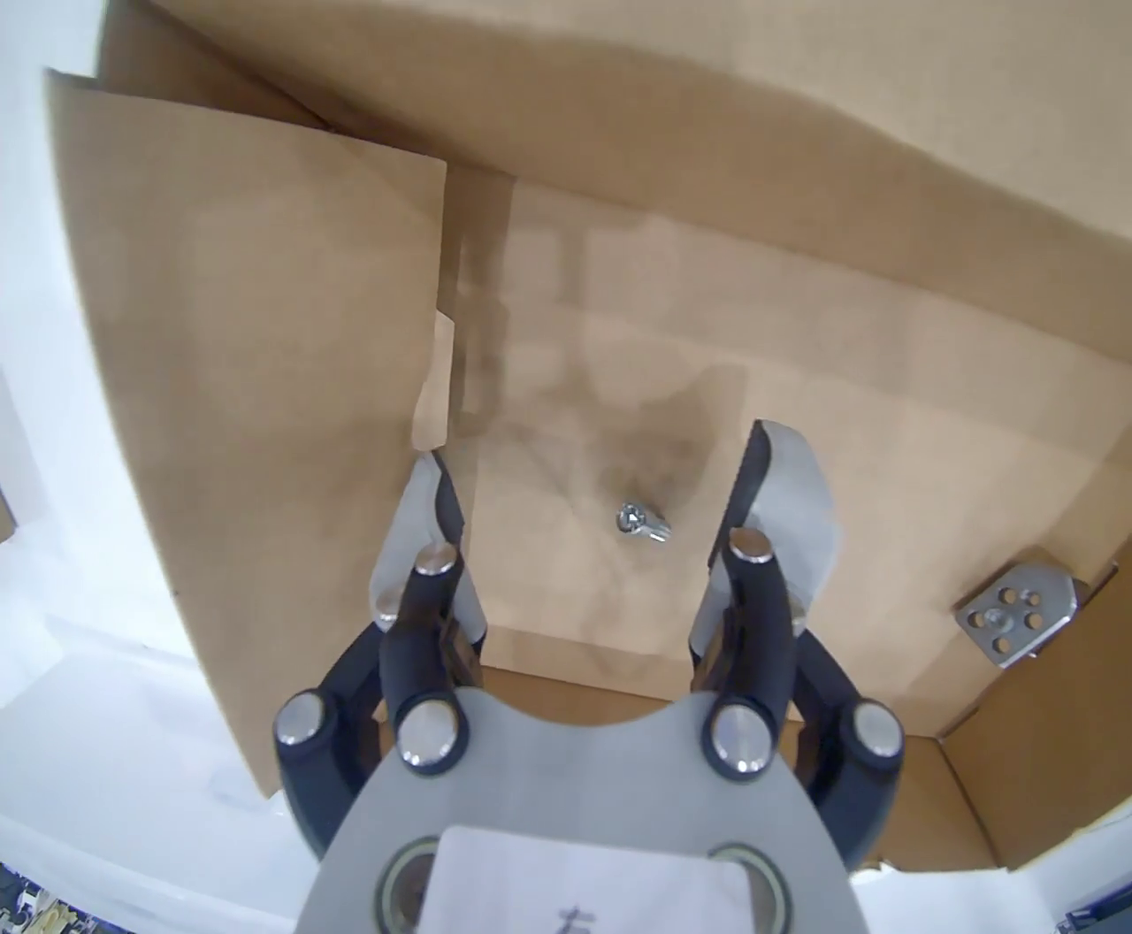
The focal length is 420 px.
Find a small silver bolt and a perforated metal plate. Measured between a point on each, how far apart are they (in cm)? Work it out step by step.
Small silver bolt: pixel (643, 520), depth ≈ 15.0 cm
Perforated metal plate: pixel (1017, 614), depth ≈ 15.1 cm
Offset in the image plane ≈ 14.5 cm
Depth offset = 15.1 - 15.0 = 0.1 cm
Distance = √(offset in the image plane² + depth offset²) = √(14.5² + 0.1²) = 14.5 cm
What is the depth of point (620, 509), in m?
0.151
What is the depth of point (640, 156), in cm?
7.4
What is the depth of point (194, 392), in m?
0.069
